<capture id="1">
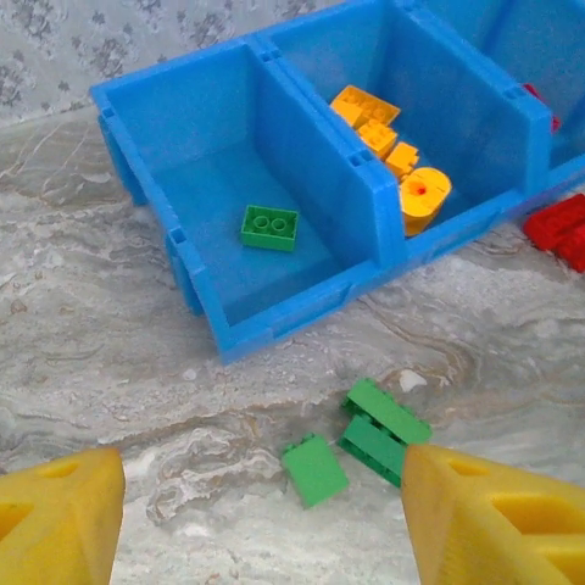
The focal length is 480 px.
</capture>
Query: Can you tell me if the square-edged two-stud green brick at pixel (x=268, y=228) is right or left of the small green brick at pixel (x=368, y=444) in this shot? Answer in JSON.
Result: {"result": "left"}
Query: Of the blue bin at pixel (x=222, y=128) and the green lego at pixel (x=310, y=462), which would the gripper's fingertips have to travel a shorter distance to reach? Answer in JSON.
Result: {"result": "green lego"}
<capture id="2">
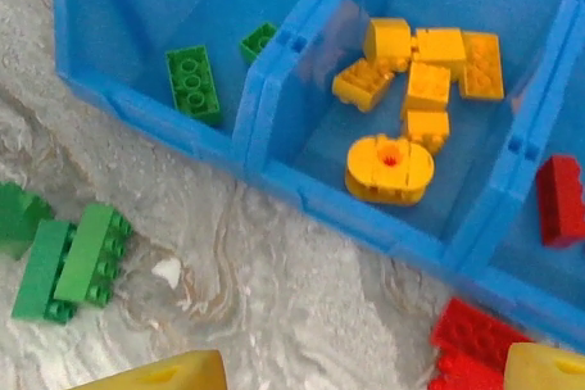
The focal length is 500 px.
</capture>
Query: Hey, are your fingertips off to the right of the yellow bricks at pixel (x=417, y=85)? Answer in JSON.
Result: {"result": false}
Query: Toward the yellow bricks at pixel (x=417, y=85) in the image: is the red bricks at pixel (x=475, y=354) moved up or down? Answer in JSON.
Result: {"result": "up"}
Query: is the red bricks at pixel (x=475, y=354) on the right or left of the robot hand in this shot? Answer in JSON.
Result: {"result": "right"}
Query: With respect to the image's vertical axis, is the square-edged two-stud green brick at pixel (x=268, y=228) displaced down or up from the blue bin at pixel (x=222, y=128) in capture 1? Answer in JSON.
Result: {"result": "down"}
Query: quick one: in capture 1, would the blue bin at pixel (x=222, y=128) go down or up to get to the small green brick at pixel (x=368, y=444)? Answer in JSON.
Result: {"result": "down"}
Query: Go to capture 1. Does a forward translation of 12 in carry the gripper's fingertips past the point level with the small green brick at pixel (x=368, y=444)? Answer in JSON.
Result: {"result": true}
